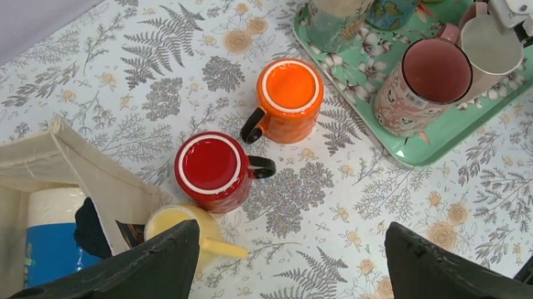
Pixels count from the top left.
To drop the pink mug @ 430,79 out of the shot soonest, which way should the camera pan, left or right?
left

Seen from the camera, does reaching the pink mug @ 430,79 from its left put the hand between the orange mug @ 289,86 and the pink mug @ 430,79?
yes

